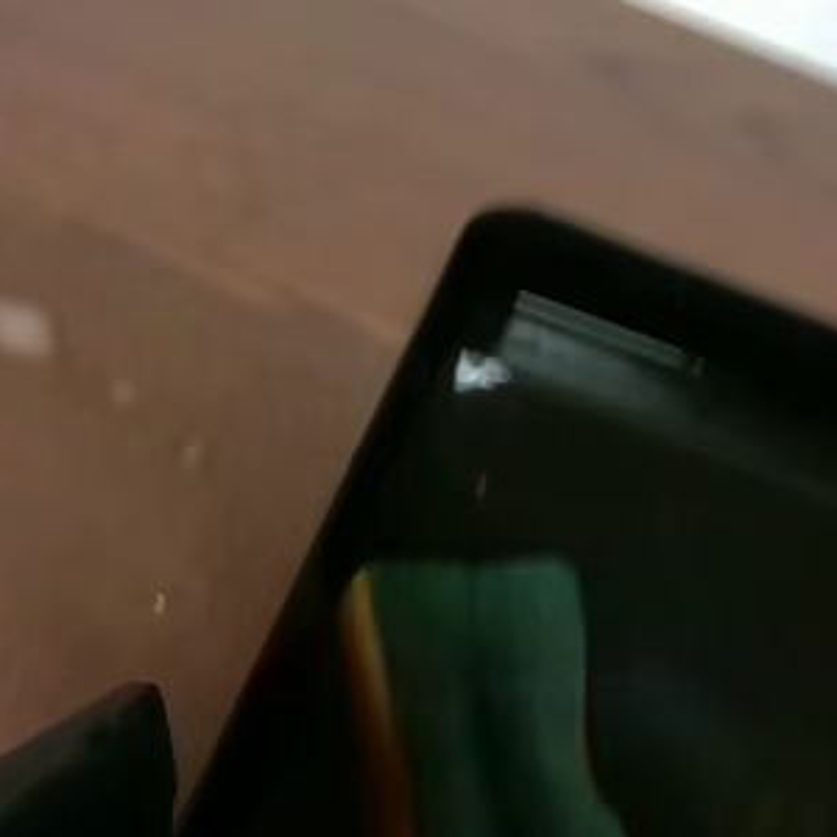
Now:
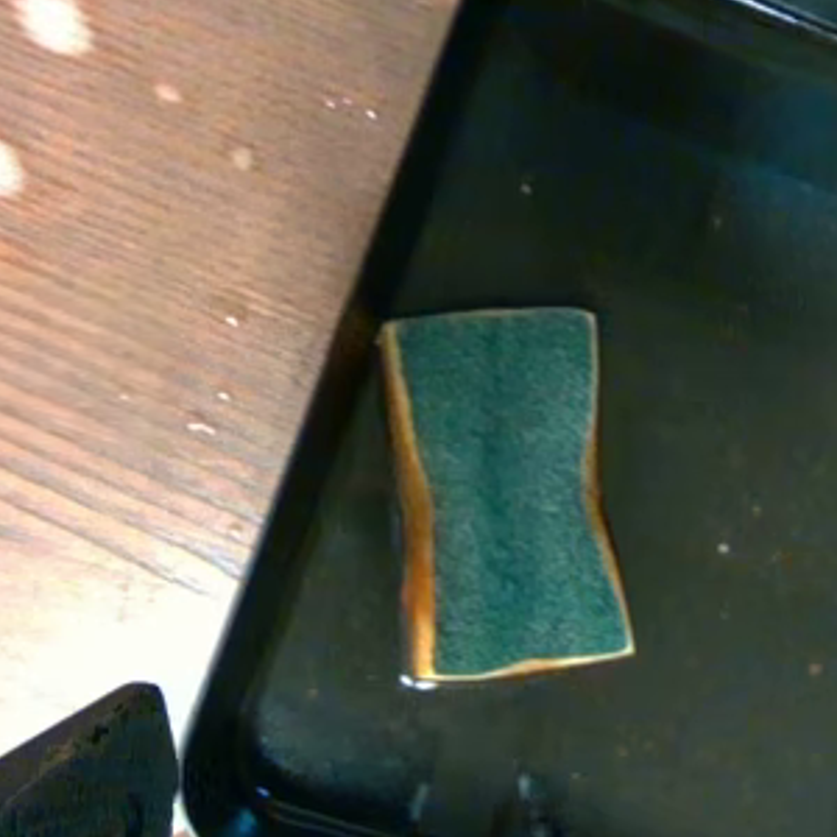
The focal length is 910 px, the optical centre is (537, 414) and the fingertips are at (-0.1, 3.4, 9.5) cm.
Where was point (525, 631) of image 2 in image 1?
out of view
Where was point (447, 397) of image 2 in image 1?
[427, 649]
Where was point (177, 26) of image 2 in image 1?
[143, 345]
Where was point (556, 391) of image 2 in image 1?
[545, 644]
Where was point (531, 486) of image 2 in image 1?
[526, 748]
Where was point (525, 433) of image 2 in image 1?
[515, 688]
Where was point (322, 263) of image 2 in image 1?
[266, 552]
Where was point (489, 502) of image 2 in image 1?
[479, 769]
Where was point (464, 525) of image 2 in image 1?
[452, 799]
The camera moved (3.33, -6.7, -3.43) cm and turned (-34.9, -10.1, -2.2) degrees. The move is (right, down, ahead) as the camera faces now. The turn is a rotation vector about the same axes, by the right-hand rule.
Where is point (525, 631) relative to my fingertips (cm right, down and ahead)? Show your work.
Same point in image 1: out of view, so can't triangulate
Estimated depth ≈ 22.0 cm
Right of the camera = (x - centre x) · depth / focal length = (525 - 537) · 22.0 / 910 = -0.3 cm
Down from the camera = (y - centre y) · depth / focal length = (631 - 414) · 22.0 / 910 = 5.2 cm
Offset = (right, down, depth) - fingertips = (-0.3, 5.2, 22.0) - (-0.1, 3.4, 9.5) = (-0.2, 1.8, 12.5) cm
Would the fingertips close on that exact spot? no
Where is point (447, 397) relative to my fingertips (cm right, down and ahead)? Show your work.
Same point in image 1: (427, 649)
Lens distortion: small
Without the rotation = (427, 649) rotated by (34.9, 10.1, 2.2) degrees = (594, 73)
Disparity in y = 73 - 397 = -324 px
Pixels from centre = 73 - 414 = -341 px
Depth = (focal length · move down - pixels from centre · move ahead) / disparity = (910 · (-6.7) - (-341) · (-3.43)) / (-324) = (-6097 - 1169.63) / (-324) = -7266.63 / (-324) = 22.4 cm
Right of the camera = (x - centre x) · depth / focal length = (447 - 537) · 22.4 / 910 = -2.2 cm
Down from the camera = (y - centre y) · depth / focal length = (397 - 414) · 22.4 / 910 = -0.4 cm
Offset = (right, down, depth) - fingertips = (-2.2, -0.4, 22.4) - (-0.1, 3.4, 9.5) = (-2.1, -3.8, 12.9) cm
Would the fingertips close on that exact spot? no
